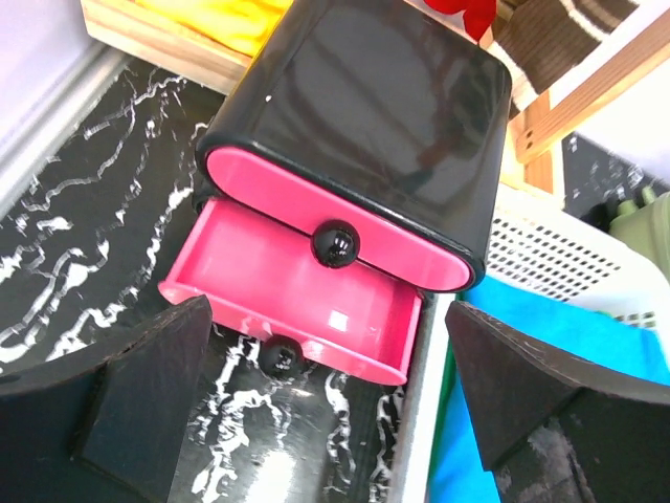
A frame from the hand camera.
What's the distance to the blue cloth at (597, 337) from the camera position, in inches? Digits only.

14.7

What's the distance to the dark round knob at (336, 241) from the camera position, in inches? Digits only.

9.4

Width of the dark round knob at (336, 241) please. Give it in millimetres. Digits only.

29

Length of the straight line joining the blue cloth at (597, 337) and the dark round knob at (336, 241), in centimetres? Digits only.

28.8

